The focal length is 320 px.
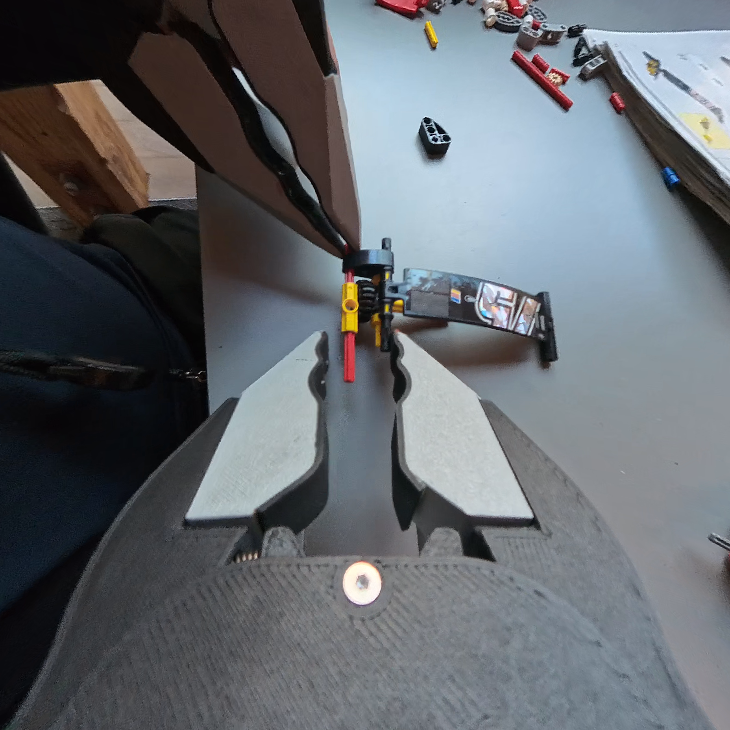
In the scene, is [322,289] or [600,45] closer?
[322,289]

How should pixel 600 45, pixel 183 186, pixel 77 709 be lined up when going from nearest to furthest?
pixel 77 709 < pixel 600 45 < pixel 183 186

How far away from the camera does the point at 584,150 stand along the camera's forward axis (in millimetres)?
231

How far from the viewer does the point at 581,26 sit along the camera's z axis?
264 millimetres

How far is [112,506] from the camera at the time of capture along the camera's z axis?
0.15 m

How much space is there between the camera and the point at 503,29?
0.26m

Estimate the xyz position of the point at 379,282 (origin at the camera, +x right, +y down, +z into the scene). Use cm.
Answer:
(0.6, -3.9, 15.0)

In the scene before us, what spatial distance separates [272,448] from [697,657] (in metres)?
0.21

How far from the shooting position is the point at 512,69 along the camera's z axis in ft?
0.81

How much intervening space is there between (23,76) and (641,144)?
0.44 metres

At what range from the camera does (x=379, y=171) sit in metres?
0.20

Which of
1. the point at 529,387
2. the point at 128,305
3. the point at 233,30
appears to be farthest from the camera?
the point at 128,305

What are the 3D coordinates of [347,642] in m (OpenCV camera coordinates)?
(-0.002, 0.038, 0.044)

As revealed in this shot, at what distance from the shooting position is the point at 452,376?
105mm

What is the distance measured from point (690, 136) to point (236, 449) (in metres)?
0.34

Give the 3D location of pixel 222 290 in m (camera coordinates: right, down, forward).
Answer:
(-0.075, -0.040, 0.165)

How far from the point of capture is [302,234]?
149mm

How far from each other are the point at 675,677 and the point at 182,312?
303 mm

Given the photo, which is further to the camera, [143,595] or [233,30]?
[233,30]

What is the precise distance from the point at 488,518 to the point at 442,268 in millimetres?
152

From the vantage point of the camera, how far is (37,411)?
136 mm

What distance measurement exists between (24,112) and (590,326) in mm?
1033

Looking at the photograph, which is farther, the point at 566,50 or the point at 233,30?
the point at 566,50
